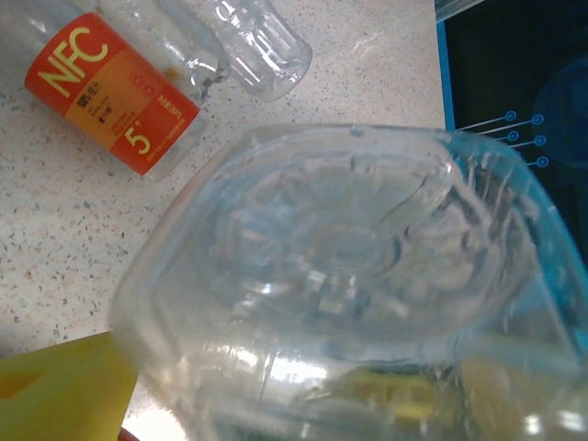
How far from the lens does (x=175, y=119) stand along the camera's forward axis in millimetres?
207

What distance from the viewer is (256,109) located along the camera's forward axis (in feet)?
1.10

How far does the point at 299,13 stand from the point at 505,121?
1.445 ft

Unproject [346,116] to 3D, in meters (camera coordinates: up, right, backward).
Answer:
(0.126, 0.064, -0.435)

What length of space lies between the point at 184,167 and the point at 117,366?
214 millimetres

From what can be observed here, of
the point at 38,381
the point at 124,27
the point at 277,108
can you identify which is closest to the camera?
the point at 38,381

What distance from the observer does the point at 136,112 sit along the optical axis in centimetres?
19.6

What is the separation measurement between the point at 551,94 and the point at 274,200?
1.875 ft

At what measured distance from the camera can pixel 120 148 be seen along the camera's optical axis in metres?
0.20

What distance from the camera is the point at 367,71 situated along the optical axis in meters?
0.48

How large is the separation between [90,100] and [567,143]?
66.4 centimetres

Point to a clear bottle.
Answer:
(349,257)

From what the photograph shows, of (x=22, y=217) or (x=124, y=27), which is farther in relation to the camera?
(x=124, y=27)

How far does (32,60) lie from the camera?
18.3cm

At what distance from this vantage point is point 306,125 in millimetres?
377

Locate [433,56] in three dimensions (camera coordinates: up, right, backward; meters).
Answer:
(0.292, 0.249, -0.635)

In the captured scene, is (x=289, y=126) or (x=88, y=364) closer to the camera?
(x=88, y=364)

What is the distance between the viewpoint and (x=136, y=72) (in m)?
0.20
